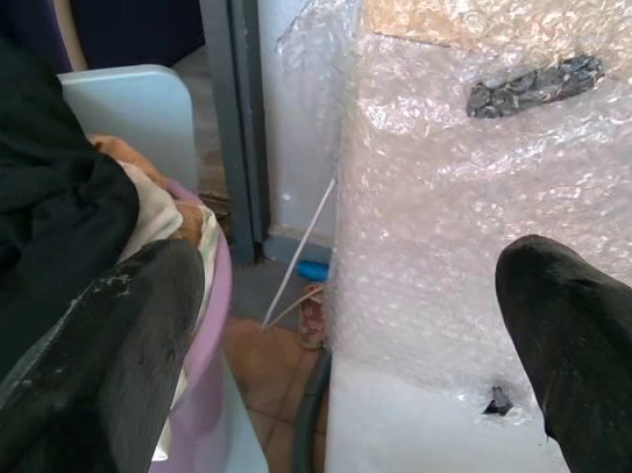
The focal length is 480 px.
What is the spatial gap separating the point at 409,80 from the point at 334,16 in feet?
0.17

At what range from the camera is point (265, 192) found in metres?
0.99

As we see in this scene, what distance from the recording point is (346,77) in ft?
0.83

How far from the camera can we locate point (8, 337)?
23.4 centimetres

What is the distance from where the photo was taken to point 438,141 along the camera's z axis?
9.18 inches

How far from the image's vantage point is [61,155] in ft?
1.11

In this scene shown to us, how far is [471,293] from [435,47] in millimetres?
139

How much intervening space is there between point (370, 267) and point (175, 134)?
31.5cm

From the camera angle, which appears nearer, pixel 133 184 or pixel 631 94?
pixel 631 94

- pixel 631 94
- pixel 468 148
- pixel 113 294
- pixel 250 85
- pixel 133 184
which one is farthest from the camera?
pixel 250 85

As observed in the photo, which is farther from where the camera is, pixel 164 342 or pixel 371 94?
pixel 371 94

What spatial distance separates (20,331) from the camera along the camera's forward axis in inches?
9.25

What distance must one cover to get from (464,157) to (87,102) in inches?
15.02

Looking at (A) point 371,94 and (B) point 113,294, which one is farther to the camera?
(A) point 371,94

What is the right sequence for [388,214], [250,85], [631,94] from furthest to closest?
[250,85] → [388,214] → [631,94]

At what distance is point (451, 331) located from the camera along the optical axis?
0.985 feet

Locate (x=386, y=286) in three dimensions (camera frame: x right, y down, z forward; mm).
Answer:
(46, 32, 301)

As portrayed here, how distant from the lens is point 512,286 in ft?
0.31

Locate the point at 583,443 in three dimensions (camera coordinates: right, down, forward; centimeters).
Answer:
(4.1, 3.2, 7.1)

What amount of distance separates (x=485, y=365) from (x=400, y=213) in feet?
0.41

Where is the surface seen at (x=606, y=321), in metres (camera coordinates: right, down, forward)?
(0.042, 0.012, 0.067)

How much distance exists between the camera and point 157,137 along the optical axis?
507 millimetres

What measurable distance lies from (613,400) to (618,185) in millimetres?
177
